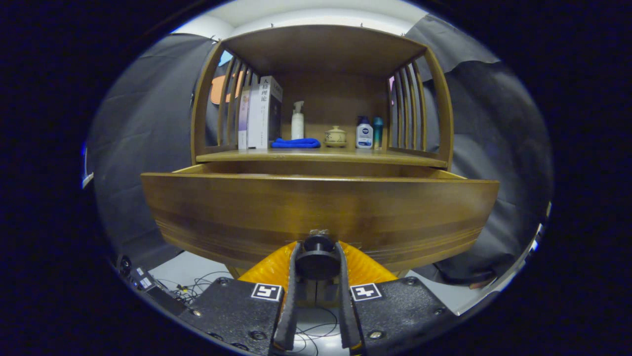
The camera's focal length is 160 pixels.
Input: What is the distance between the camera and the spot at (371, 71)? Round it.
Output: About 46 centimetres.
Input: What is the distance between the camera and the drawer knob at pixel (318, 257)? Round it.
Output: About 10 centimetres.
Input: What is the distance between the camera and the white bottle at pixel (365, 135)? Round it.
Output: About 55 centimetres.
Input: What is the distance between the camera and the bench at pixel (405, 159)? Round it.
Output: About 26 centimetres.
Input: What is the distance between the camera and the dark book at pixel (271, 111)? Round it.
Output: About 44 centimetres.
